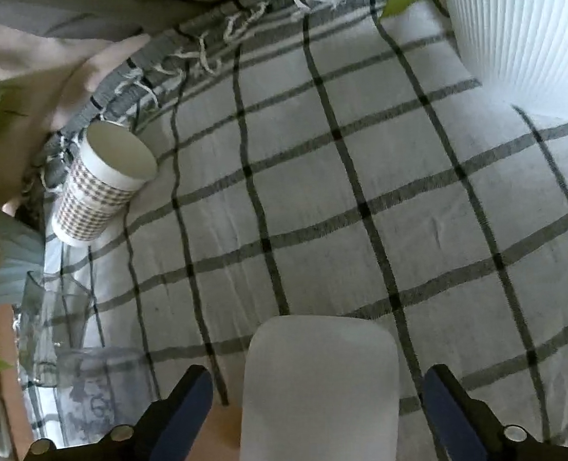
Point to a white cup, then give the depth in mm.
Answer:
(320, 405), 95 mm

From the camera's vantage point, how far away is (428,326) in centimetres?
13.8

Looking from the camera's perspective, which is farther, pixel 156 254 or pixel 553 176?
pixel 156 254

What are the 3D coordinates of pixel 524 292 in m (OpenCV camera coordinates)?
(0.119, 0.027, 0.122)

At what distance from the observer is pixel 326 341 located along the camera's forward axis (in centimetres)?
10.5

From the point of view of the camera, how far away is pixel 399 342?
5.55 inches

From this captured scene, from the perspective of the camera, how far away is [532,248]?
126mm

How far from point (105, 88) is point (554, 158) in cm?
38.9

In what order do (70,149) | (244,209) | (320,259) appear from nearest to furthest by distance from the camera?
(320,259) → (244,209) → (70,149)

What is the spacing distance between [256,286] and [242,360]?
0.04 metres

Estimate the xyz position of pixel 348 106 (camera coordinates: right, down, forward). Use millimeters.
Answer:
(40, -83, 194)

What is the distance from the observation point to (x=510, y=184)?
0.460ft

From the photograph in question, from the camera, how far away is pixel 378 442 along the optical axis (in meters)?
0.09

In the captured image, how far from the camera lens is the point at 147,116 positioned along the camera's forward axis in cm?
27.6

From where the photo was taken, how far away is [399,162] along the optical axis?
6.67 inches

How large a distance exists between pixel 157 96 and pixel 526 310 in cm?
33.6

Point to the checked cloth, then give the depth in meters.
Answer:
[414,187], 0.162 meters

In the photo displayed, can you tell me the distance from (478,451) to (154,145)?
0.29 meters

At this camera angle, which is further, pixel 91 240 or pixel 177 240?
pixel 91 240

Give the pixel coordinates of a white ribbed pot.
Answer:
(553, 7)
